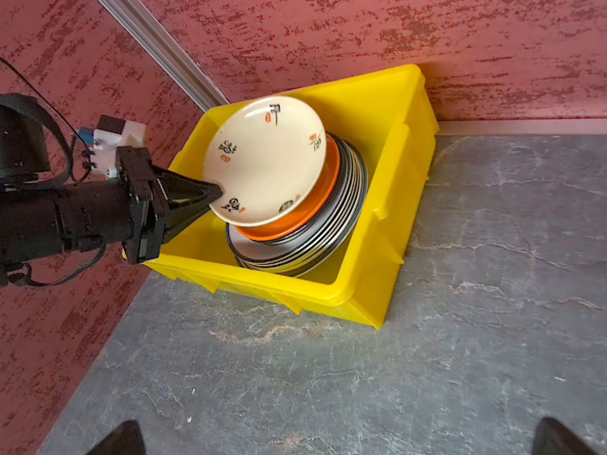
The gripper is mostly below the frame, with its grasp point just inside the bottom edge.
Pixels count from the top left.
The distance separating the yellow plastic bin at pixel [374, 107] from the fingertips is 39.6cm.
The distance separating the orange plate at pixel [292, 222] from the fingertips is 32.9cm.
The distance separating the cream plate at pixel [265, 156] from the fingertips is 38.5cm.
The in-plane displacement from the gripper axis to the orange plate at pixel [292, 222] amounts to 3.6cm to the left and 10.1cm down.
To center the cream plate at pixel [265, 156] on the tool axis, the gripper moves 7.0cm to the left and 5.4cm down.
